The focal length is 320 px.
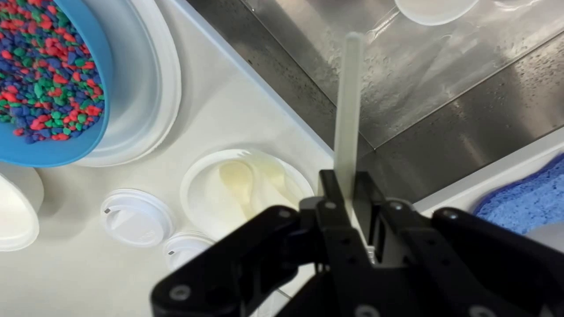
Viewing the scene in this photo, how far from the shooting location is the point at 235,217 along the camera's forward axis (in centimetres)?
38.6

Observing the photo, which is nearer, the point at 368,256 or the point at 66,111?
the point at 368,256

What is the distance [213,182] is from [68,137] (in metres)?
0.142

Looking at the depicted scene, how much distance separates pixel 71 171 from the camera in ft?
1.215

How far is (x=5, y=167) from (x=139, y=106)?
0.148 meters

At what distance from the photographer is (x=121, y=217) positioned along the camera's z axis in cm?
38.5

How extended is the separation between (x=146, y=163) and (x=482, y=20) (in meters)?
0.442

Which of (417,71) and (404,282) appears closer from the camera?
(404,282)

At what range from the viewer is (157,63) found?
27.2cm

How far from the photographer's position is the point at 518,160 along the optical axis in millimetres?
330

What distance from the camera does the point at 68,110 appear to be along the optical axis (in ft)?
0.886

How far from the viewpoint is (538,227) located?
0.356 meters

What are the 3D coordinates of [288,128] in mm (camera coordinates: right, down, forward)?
(4, -31, 316)

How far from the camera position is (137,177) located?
0.369 meters

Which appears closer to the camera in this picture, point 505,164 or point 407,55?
point 505,164

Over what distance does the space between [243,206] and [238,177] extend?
0.132 ft

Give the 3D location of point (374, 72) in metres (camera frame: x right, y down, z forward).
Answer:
(0.126, -0.123, 0.454)
